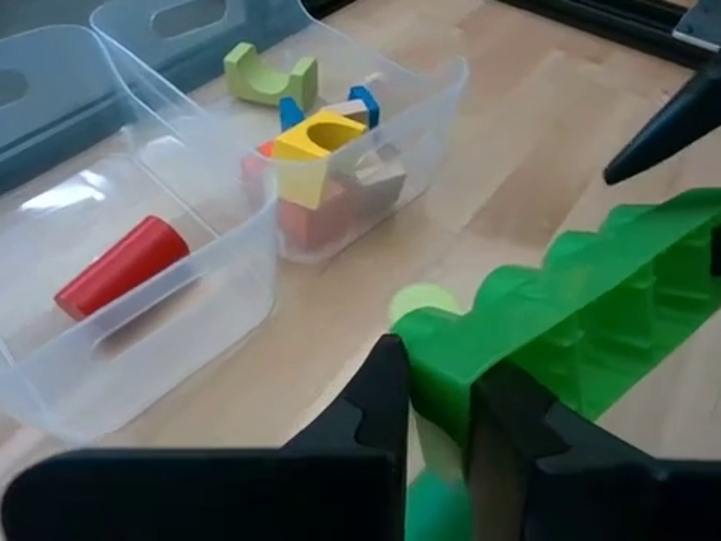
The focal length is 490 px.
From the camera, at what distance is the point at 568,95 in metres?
0.41

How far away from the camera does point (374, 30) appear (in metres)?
0.46

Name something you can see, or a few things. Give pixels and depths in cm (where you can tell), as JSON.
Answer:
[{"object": "clear containers", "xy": [114, 242]}, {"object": "green brick", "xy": [594, 307], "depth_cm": 9.9}]

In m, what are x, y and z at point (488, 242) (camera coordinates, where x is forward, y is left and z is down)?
(0.299, -0.079, -0.017)

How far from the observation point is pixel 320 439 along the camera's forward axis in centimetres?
6.1

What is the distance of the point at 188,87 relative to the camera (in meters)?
0.38

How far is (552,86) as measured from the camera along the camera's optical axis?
41.6 centimetres

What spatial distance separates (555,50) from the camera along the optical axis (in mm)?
455

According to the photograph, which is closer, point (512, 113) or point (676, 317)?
point (676, 317)

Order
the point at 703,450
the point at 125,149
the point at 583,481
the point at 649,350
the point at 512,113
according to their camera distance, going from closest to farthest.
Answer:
1. the point at 583,481
2. the point at 649,350
3. the point at 703,450
4. the point at 125,149
5. the point at 512,113

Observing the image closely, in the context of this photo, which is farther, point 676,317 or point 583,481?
point 676,317

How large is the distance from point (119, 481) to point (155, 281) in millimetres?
151

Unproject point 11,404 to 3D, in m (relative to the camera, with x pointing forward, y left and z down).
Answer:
(0.176, 0.126, 0.049)

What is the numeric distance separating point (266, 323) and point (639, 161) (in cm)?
18.4

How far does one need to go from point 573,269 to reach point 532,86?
354 millimetres

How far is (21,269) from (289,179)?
6.51 inches

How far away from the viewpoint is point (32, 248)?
280 mm

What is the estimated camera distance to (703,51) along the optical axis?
428 millimetres
